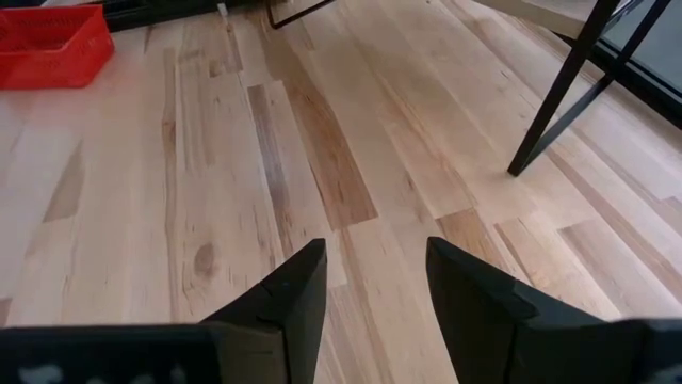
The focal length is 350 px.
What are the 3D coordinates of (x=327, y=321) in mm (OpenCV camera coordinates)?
(-15, 94, 256)

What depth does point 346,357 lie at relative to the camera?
0.24 metres

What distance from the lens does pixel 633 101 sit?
1.226ft

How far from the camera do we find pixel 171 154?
36.9cm

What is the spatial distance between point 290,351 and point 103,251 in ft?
1.04

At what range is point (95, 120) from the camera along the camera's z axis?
41.1 centimetres

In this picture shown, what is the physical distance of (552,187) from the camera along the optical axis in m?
0.32

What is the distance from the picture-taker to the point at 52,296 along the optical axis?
280mm

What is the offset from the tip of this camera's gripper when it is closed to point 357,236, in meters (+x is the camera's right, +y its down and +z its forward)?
(-0.002, 0.018, 0.188)

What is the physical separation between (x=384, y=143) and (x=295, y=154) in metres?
0.09

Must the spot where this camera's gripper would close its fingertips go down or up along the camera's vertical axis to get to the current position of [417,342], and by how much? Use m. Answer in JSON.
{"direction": "down", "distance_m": 0.086}

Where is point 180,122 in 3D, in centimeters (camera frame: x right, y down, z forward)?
(-19.3, -8.3, 39.9)

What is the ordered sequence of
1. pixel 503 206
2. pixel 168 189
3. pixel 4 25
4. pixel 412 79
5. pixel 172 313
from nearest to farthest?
1. pixel 172 313
2. pixel 503 206
3. pixel 168 189
4. pixel 412 79
5. pixel 4 25

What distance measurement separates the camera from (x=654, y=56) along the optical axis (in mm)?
391

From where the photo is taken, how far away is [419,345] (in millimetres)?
243

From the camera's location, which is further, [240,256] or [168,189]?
[168,189]

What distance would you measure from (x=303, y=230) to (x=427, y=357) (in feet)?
0.46

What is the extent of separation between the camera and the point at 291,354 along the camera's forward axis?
63 mm

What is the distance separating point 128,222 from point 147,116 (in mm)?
151

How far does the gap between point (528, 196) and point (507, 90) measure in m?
0.15

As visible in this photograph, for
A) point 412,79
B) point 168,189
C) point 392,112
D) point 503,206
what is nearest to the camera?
point 503,206

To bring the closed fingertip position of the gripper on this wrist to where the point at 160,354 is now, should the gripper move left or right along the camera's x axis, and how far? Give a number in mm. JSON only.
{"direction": "left", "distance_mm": 30}

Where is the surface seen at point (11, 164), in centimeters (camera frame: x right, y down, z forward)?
(-36.6, -3.2, 37.3)

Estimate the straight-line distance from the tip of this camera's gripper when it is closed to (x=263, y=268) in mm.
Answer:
197

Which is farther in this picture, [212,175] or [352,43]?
[352,43]

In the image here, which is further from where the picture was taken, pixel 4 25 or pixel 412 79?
pixel 4 25

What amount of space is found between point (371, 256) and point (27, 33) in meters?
0.58
